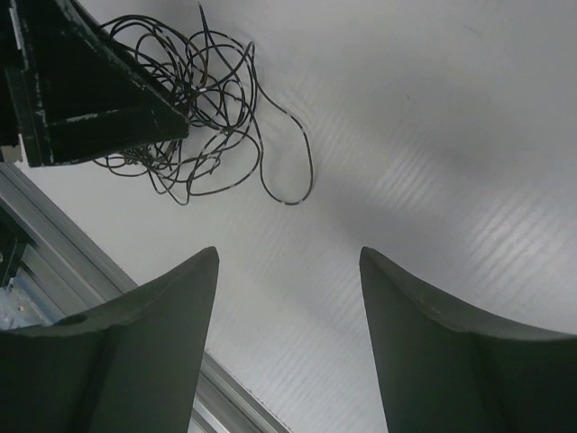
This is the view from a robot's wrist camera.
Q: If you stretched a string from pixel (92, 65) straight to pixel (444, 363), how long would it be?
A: Around 18 centimetres.
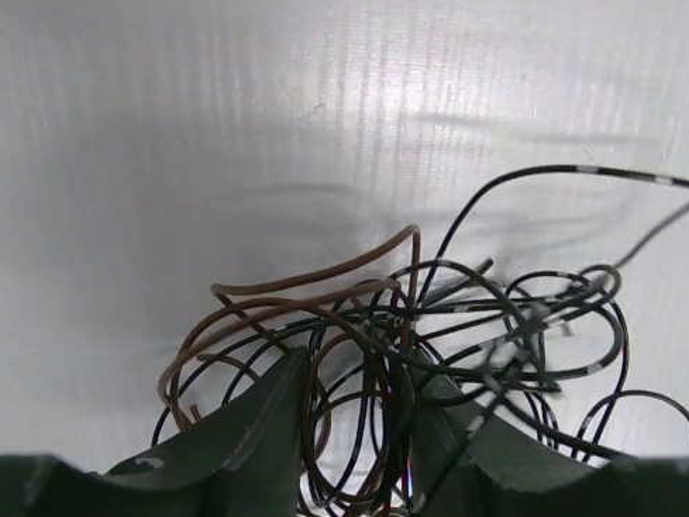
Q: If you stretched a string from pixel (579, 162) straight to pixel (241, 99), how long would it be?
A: Around 9 centimetres.
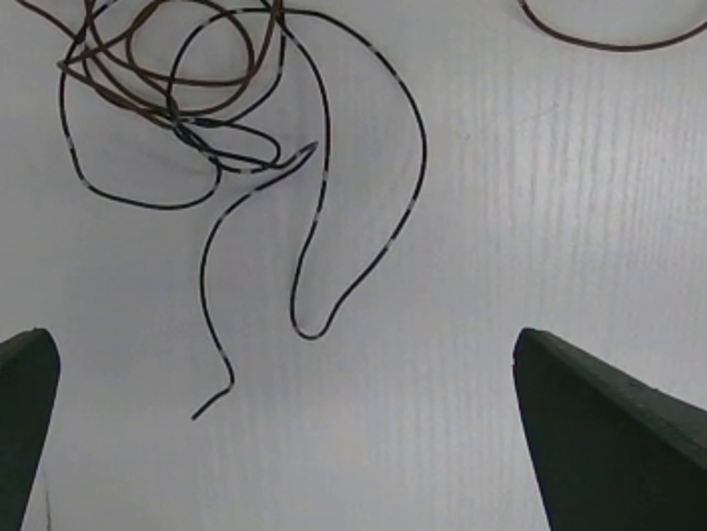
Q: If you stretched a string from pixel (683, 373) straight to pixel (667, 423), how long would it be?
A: Around 19 centimetres.
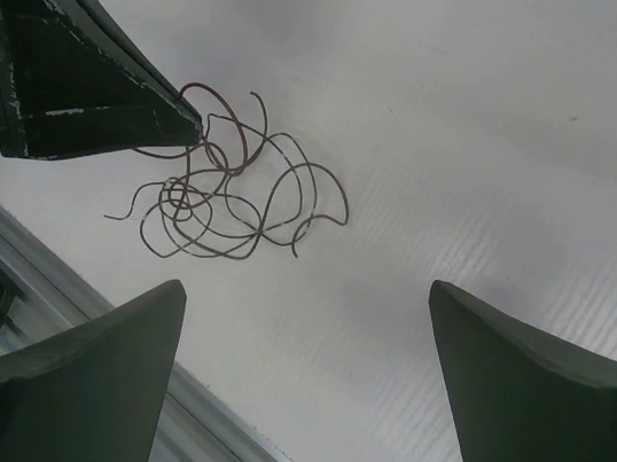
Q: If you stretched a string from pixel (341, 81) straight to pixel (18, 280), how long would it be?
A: Around 34 centimetres.
